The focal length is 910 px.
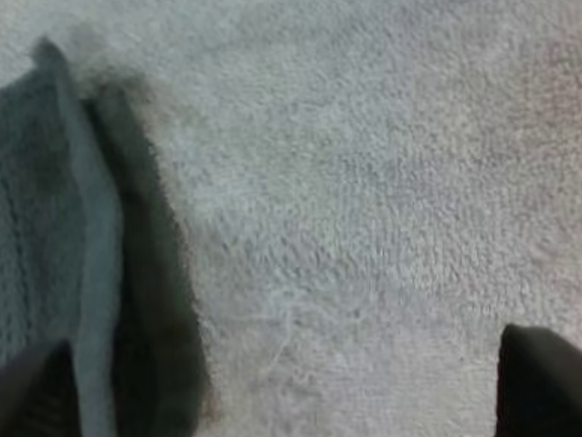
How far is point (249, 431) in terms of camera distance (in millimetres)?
285

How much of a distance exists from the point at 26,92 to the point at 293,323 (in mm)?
123

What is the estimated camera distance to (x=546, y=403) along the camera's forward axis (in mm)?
104

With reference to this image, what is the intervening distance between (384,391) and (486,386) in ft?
0.095

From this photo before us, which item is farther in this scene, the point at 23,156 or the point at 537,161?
the point at 23,156

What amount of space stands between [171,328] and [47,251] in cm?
5.2

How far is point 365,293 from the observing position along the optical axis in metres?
0.269

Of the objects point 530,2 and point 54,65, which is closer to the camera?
point 530,2

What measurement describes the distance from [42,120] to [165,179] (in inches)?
1.97

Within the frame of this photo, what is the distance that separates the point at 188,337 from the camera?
288 mm

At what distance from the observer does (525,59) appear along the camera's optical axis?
0.251m

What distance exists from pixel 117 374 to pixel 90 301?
0.025m

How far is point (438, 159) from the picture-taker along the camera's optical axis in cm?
26.0

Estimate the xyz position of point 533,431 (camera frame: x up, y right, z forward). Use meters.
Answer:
(-0.025, 0.028, 0.109)

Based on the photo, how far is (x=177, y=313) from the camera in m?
0.289

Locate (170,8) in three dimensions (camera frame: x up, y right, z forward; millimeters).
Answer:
(68, -39, 293)

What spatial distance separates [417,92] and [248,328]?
3.48 inches

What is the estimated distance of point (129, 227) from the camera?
0.965ft

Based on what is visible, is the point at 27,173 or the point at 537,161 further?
the point at 27,173

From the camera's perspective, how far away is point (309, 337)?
27.6 cm

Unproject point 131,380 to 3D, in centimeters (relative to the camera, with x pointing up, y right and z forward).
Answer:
(-5.2, -5.1, 29.1)
